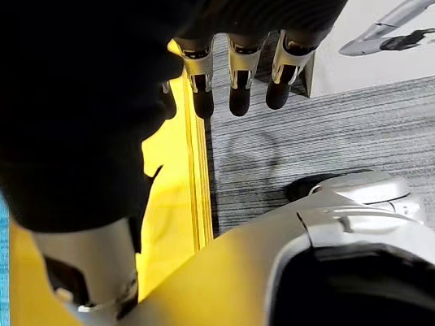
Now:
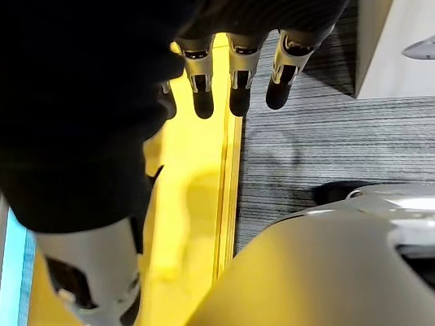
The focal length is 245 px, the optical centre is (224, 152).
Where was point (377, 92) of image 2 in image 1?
[326, 89]
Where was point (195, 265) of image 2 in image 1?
hidden
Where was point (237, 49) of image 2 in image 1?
on the gripper
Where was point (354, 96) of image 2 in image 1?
[307, 95]
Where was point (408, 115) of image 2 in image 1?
[358, 107]
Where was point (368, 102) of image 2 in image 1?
[320, 99]
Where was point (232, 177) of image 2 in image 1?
[202, 190]
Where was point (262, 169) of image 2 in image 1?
[233, 176]
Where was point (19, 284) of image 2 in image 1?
out of view
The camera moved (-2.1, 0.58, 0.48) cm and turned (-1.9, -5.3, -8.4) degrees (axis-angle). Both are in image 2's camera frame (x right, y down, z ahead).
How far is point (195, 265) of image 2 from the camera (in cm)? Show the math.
Match in image 1: hidden, so can't triangulate
Estimated depth ≈ 40.4 cm
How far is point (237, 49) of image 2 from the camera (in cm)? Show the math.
Match in image 1: it moves with the camera, so can't triangulate
Estimated depth ≈ 11.6 cm
